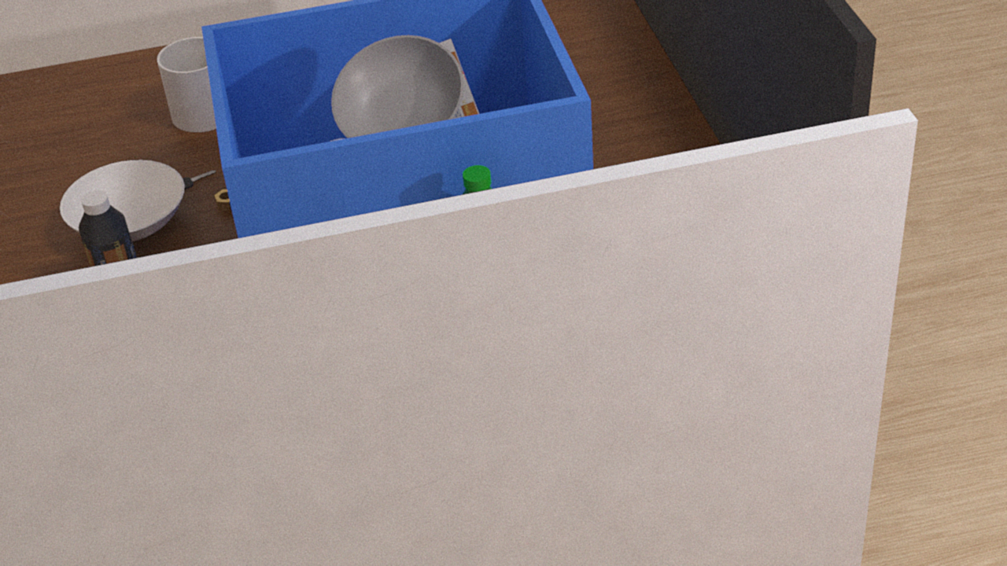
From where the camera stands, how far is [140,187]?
1.96 metres

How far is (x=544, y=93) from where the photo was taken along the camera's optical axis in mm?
1873

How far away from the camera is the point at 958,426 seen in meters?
2.48

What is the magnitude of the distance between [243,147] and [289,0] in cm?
45.7

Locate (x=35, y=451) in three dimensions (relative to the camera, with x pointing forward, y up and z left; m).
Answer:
(1.394, -0.152, 0.422)

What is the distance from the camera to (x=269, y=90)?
1908 mm

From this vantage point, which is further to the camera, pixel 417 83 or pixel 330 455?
pixel 417 83

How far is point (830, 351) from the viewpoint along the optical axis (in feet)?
5.09

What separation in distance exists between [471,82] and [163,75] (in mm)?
412

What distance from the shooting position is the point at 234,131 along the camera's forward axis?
189.8 centimetres

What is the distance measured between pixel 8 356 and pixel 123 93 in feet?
2.96

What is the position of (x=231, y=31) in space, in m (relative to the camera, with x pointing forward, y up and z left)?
(1.845, 0.301, 0.325)

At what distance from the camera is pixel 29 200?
1.98 meters

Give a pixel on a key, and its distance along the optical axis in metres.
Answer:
[191, 181], 1.978 metres

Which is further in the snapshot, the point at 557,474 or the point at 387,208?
the point at 387,208

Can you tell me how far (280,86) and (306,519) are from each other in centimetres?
61.4

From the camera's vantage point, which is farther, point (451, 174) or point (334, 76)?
point (334, 76)

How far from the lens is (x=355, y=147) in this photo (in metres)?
1.64
